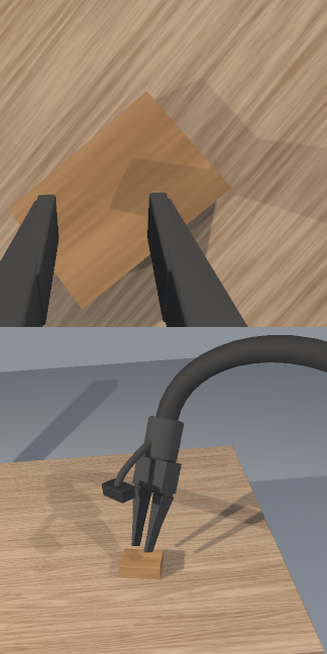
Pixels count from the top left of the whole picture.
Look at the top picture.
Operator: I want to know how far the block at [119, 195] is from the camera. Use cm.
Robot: Estimated at 14.8 cm.
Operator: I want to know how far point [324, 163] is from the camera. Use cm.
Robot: Estimated at 17.8 cm.
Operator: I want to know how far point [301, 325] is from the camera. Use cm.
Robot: Estimated at 17.9 cm.
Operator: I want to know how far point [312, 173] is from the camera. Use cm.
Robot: Estimated at 17.8 cm.
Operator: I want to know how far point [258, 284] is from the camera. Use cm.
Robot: Estimated at 17.9 cm.
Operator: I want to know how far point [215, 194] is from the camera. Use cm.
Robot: Estimated at 14.8 cm.
